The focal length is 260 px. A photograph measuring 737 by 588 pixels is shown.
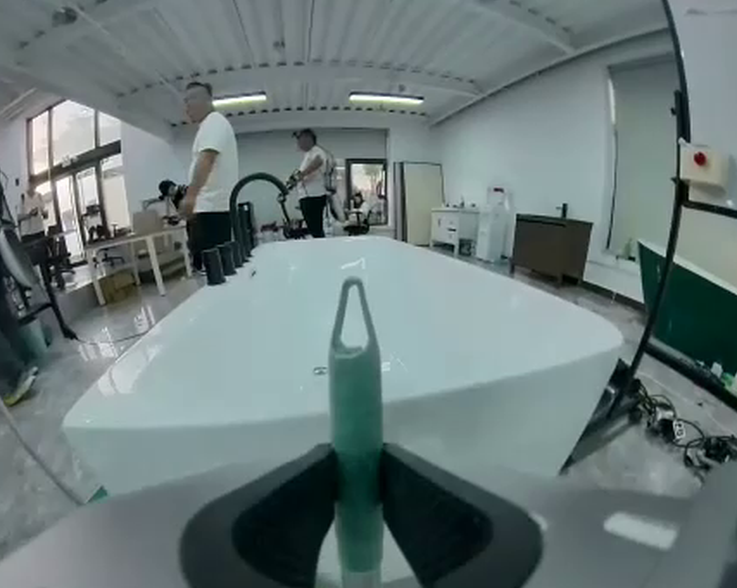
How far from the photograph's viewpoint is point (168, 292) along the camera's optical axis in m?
2.51

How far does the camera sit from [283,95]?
358.7cm

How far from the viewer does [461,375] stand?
22.7cm

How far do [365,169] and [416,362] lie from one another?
5.29m

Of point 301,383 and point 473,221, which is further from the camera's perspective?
point 473,221

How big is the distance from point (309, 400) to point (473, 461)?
194mm

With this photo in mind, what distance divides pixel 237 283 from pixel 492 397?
566 mm

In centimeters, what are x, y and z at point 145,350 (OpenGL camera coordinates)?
(-28.8, -6.7, -26.7)

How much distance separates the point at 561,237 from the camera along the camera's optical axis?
2.40m

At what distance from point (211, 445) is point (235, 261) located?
66.0cm

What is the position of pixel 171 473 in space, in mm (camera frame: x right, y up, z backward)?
(-162, -144, -151)

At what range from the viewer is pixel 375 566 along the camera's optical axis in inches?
3.09

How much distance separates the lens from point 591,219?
7.972 feet

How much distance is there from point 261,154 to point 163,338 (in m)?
5.32

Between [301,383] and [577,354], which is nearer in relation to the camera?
[301,383]

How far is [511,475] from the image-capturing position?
11.03 inches

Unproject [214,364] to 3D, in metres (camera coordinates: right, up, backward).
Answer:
(-0.164, -0.073, -0.245)

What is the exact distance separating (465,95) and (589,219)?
2643 millimetres

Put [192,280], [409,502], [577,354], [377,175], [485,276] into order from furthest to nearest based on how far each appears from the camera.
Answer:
[377,175] > [192,280] > [485,276] > [577,354] > [409,502]

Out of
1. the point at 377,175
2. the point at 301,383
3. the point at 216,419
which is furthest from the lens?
the point at 377,175

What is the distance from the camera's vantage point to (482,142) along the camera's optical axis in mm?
3783

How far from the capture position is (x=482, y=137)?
376.4 cm
